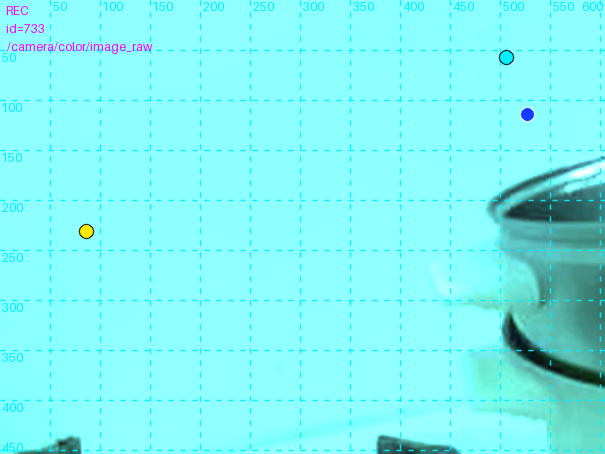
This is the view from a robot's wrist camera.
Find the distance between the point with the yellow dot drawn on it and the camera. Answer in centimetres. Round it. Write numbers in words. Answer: seventy centimetres
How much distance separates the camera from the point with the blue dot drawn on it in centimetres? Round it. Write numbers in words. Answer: seventy centimetres
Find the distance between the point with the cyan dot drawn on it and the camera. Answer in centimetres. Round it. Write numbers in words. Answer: sixty-nine centimetres
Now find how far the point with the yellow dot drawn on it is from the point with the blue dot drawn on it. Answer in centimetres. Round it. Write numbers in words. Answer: forty-two centimetres
